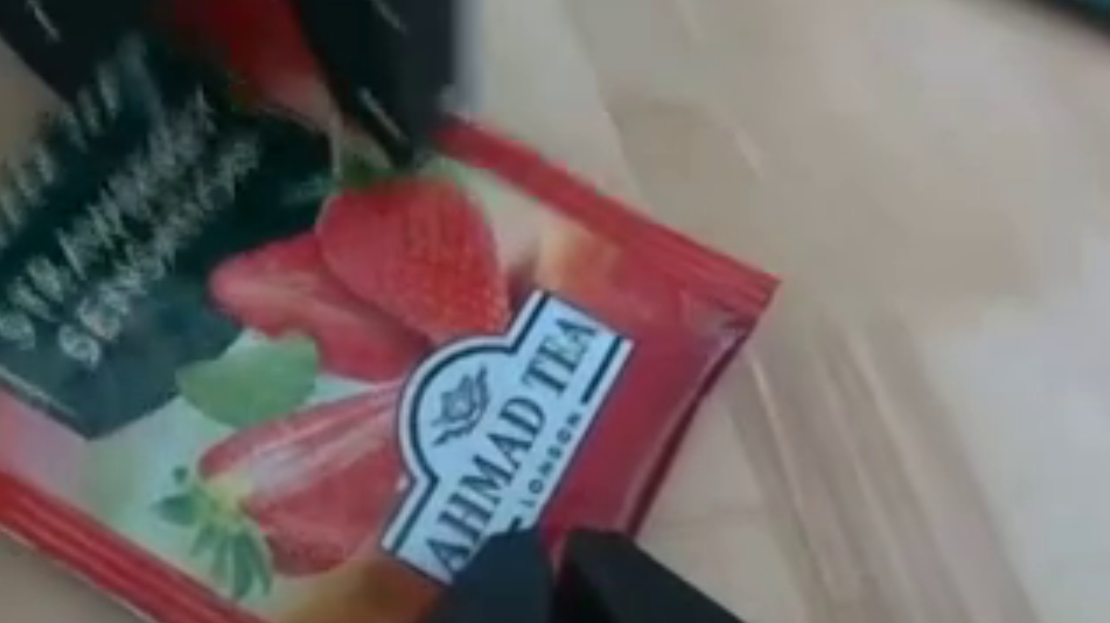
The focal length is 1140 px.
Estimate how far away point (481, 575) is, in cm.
9.3
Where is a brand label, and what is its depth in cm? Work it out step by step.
Location: (509, 390)
Opposite edges: (411, 560), (558, 302)
Size in pixels = √((558 − 411)² + (560 − 302)²) = 297 px
True size ≈ 3.2 cm
Depth = focal length × true size / size in pixels = 1140 × 3.2 / 297 = 12.3 cm
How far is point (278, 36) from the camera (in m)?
0.139
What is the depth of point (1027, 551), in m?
0.120
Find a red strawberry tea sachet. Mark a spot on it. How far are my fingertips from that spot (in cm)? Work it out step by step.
Where the fingertips would meet: pixel (542, 563), depth ≈ 11.0 cm
Red strawberry tea sachet: pixel (470, 316), depth ≈ 12.6 cm
Forward = object depth − fingertip depth = 12.6 − 11.0 = 1.6 cm
Right of the fingertips ≈ -0.6 cm
Down from the fingertips ≈ -2.4 cm
Straight-line distance = √(forward² + right² + down²) = √(1.6² + (-0.6)² + (-2.4)²) = 2.9 cm
